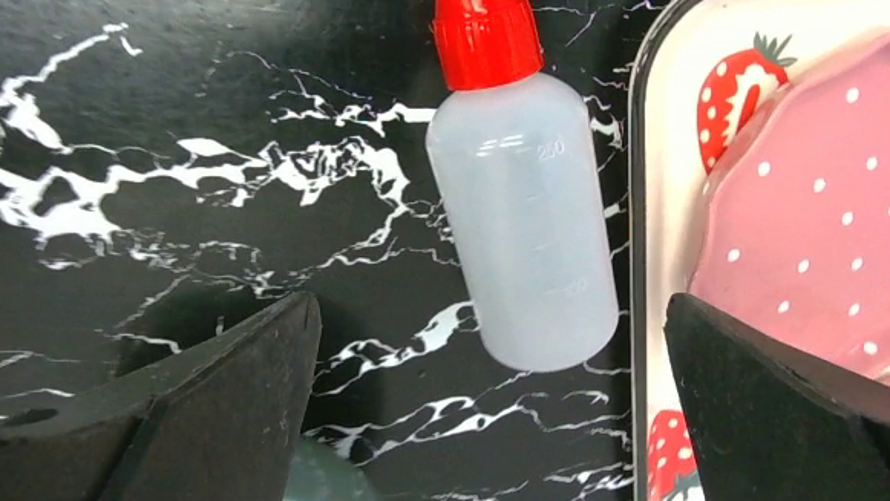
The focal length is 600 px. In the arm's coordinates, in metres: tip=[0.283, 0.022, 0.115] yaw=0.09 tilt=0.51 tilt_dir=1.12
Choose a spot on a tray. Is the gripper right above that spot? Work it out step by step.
Tray: pixel (751, 28)
Going straight down, the gripper lands at: (417, 162)
Error right in the image ≈ 0.143 m
Error up in the image ≈ 0.048 m
Image right, in the arm's axes = (cos(yaw), sin(yaw)) = (cos(0.09), sin(0.09)) = (0.996, 0.090)
Image up, in the arm's axes = (-sin(yaw), cos(yaw)) = (-0.090, 0.996)
Move = error right * image right + error up * image up = 0.143 * (0.996, 0.090) + 0.048 * (-0.090, 0.996) = (0.138, 0.061) m
Goal = tip + move = (0.283, 0.022) + (0.138, 0.061) = (0.421, 0.083) m
Length of the move = sqrt(0.138^2 + 0.061^2) = 0.151 m
Lined up (within 0.02 m)? 0.151 >= 0.02, so no
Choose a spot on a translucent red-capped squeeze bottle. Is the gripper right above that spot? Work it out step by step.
Translucent red-capped squeeze bottle: pixel (509, 141)
Going straight down, the gripper lands at: (417, 162)
Error right in the image ≈ 0.023 m
Error up in the image ≈ 0.022 m
Image right, in the arm's axes = (cos(yaw), sin(yaw)) = (cos(0.09), sin(0.09)) = (0.996, 0.090)
Image up, in the arm's axes = (-sin(yaw), cos(yaw)) = (-0.090, 0.996)
Move = error right * image right + error up * image up = 0.023 * (0.996, 0.090) + 0.022 * (-0.090, 0.996) = (0.021, 0.024) m
Goal = tip + move = (0.283, 0.022) + (0.021, 0.024) = (0.304, 0.046) m
Length of the move = sqrt(0.021^2 + 0.024^2) = 0.032 m
Lined up (within 0.02 m)? 0.032 >= 0.02, so no
